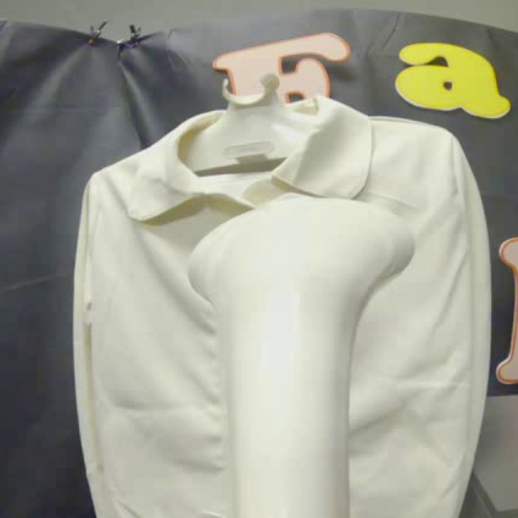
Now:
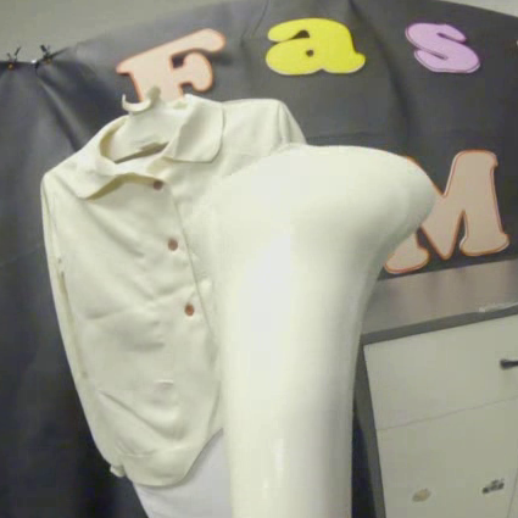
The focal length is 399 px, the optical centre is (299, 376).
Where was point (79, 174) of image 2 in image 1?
[140, 183]
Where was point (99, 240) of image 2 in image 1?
[150, 291]
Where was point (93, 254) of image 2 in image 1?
[138, 309]
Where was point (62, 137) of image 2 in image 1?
[133, 133]
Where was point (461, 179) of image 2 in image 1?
out of view
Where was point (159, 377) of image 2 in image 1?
[202, 504]
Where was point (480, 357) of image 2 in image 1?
out of view
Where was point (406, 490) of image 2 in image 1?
out of view
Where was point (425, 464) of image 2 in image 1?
out of view
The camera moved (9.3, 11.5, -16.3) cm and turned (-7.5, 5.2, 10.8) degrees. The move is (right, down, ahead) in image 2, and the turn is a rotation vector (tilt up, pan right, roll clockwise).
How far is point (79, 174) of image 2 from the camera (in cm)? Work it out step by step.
Match in image 1: (140, 183)
Lens distortion: too large to triangulate
Depth by eye ~ 43.8 cm
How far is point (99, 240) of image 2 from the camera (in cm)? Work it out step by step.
Match in image 1: (150, 291)
Lens distortion: too large to triangulate
Depth by eye ~ 47.8 cm
